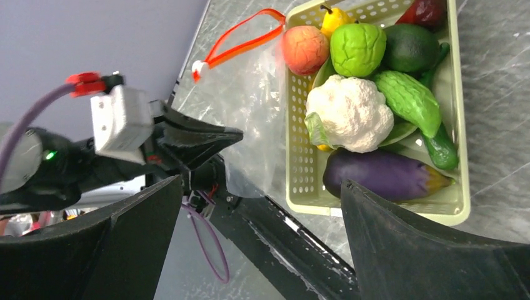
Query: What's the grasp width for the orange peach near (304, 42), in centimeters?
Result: 6.0 cm
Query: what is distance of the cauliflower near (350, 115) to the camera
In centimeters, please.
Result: 29.9 cm
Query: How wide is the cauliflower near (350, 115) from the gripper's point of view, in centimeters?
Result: 10.3 cm
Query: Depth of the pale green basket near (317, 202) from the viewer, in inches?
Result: 15.0 in
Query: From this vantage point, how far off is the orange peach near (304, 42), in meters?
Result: 0.343 m
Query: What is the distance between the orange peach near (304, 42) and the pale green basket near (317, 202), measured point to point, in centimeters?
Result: 21.5 cm
